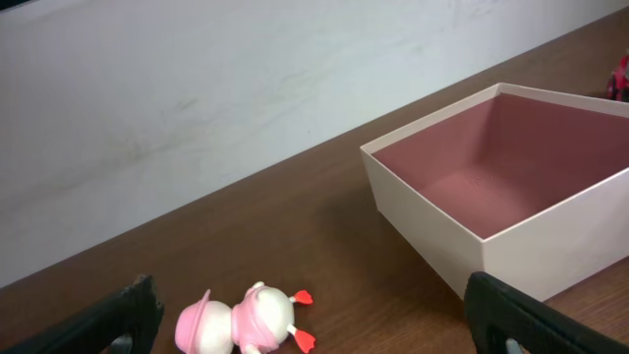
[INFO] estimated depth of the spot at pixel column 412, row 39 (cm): 62.1
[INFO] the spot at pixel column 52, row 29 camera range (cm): 46.2
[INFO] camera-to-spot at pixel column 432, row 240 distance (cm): 27.7
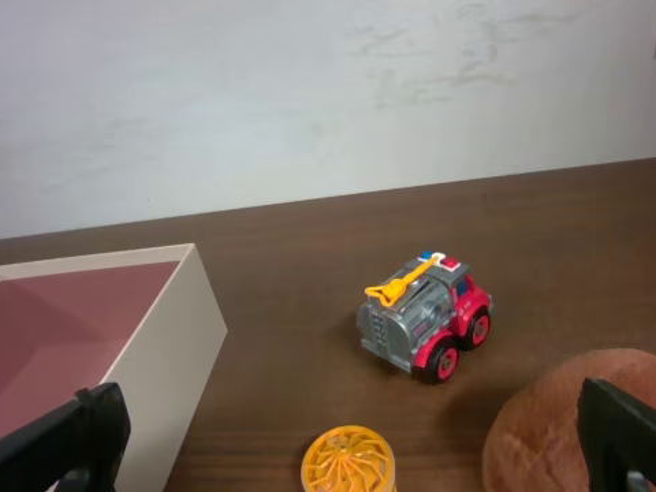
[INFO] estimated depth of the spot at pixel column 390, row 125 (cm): 58.1
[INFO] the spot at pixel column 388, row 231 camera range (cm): 52.4
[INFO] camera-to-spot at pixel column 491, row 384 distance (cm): 30.6
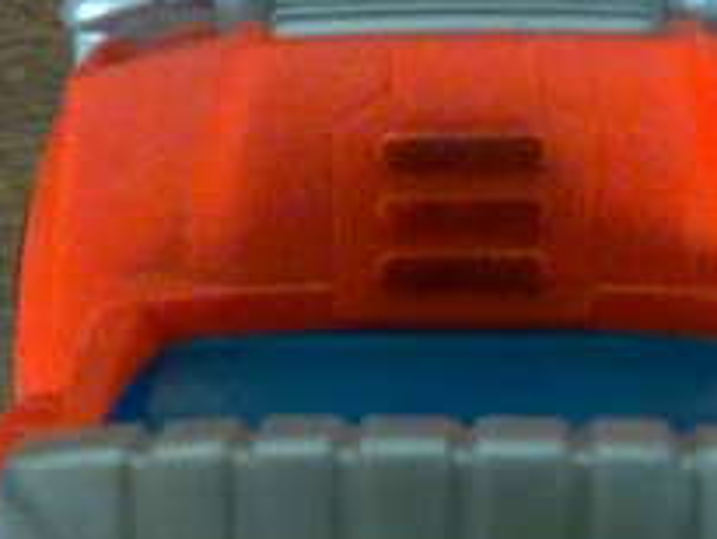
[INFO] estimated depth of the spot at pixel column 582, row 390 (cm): 6.4
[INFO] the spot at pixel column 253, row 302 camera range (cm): 6.8
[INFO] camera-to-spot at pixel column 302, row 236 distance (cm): 6.9
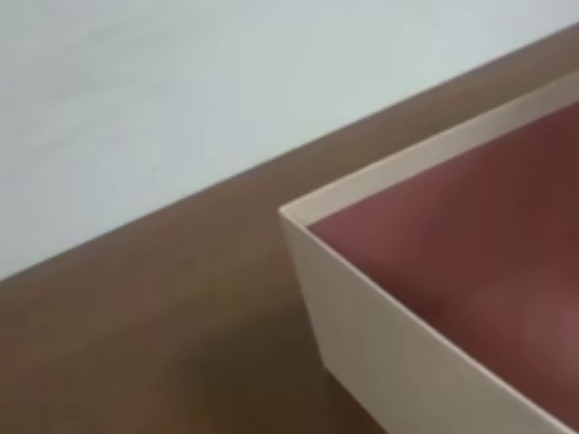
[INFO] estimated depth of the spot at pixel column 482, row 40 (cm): 72.1
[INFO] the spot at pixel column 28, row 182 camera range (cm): 59.2
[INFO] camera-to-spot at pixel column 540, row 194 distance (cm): 42.6
